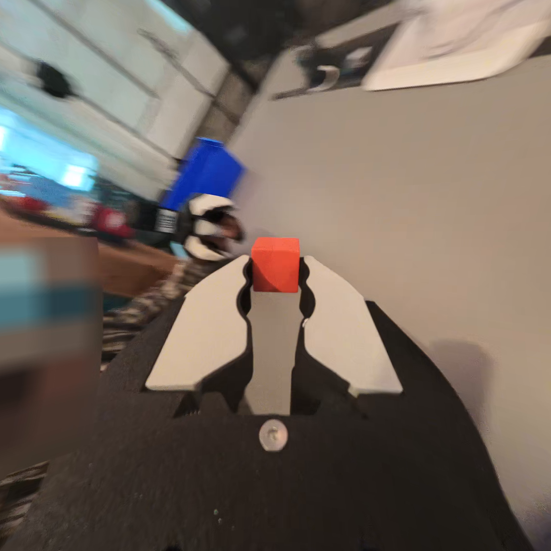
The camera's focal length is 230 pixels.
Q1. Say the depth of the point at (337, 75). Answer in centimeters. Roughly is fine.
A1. 51 cm.

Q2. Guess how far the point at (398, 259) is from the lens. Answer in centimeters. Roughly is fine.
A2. 29 cm.

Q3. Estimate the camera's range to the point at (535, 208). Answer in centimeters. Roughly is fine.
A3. 22 cm.

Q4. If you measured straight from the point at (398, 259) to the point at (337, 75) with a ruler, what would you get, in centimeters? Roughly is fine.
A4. 47 cm.

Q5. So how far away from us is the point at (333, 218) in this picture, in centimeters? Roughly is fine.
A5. 39 cm.

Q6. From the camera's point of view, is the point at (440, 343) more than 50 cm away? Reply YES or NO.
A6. NO.

